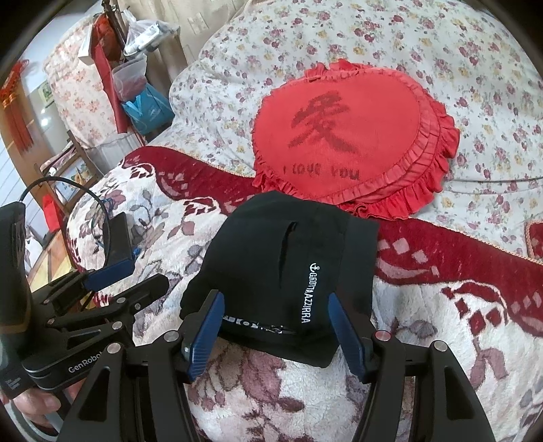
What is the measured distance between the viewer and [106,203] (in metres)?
0.421

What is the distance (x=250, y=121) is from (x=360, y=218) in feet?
1.442

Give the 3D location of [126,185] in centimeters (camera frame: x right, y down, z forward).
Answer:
(-40.7, -15.3, 45.9)

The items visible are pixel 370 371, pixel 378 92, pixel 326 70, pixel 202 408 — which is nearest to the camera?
pixel 370 371

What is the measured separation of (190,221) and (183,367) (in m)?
0.373

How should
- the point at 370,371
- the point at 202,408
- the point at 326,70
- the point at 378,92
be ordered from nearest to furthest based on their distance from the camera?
the point at 370,371
the point at 202,408
the point at 378,92
the point at 326,70

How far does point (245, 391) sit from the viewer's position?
0.176m

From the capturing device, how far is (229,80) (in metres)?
0.516

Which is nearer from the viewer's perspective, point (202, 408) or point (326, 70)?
point (202, 408)

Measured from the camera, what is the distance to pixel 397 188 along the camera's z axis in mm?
275

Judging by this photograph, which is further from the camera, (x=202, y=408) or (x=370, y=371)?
(x=202, y=408)

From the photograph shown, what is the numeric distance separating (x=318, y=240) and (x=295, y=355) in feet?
0.394

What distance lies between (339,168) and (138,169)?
547 mm

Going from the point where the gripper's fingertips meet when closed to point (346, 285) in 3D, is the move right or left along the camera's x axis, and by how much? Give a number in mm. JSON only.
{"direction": "right", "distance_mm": 69}

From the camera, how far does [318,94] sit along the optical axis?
0.305 m

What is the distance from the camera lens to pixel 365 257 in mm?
197

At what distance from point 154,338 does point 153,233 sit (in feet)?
0.821

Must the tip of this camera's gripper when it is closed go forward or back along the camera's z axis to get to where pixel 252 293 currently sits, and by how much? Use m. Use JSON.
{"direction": "forward", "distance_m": 0.075}

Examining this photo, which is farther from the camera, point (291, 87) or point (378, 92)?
point (291, 87)

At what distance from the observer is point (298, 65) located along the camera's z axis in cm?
38.8

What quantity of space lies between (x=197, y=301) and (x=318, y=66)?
514 mm

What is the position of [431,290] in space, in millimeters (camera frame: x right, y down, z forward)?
(179, 57, 182)

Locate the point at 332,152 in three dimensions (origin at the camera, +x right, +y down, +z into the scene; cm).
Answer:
(9.2, -13.8, 29.6)

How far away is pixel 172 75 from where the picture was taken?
812 mm

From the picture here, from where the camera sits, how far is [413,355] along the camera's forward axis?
0.062m

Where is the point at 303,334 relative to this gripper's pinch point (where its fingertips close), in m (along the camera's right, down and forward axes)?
(0.027, 0.049, 0.047)

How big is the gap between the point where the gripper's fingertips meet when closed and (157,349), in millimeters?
80
